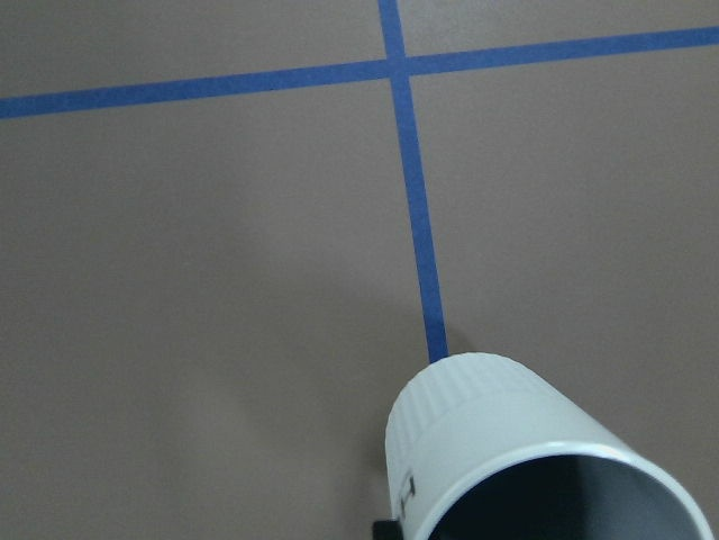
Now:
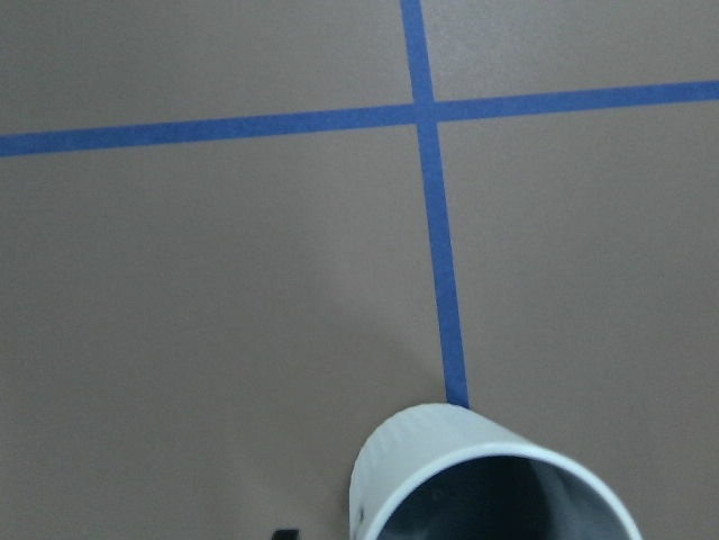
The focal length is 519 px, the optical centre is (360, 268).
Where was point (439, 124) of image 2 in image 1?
[411, 77]
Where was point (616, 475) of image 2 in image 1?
[579, 392]
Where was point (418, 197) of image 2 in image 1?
[393, 146]
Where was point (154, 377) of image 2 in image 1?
[155, 318]
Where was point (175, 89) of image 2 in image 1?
[163, 50]
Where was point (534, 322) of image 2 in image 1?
[502, 257]
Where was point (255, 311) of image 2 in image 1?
[246, 255]
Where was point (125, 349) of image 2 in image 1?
[127, 294]
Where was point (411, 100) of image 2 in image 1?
[385, 56]
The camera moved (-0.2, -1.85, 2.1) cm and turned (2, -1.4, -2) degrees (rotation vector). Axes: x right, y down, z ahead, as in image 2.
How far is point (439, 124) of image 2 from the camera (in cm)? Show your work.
Same point in image 1: (411, 77)
Lens distortion: small
Without the rotation = (411, 77) rotated by (-2, 1.4, 2) degrees = (429, 99)
Parallax in y = 99 − 124 = -25 px
Pixels from centre = 99 − 268 = -169 px
Depth = (focal length × move down − pixels from centre × move ahead) / parallax = (519 × (-1.85) − (-169) × 2.1) / (-25) = (-960.15 − (-354.9)) / (-25) = -605.25 / (-25) = 24.2 cm
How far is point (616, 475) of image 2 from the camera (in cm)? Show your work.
Same point in image 1: (579, 392)
Lens distortion: small
Without the rotation = (579, 392) rotated by (-2, 1.4, 2) degrees = (591, 421)
Parallax in y = 421 − 475 = -54 px
Pixels from centre = 421 − 268 = 153 px
Depth = (focal length × move down − pixels from centre × move ahead) / parallax = (519 × (-1.85) − 153 × 2.1) / (-54) = (-960.15 − 321.3) / (-54) = -1281.45 / (-54) = 23.7 cm
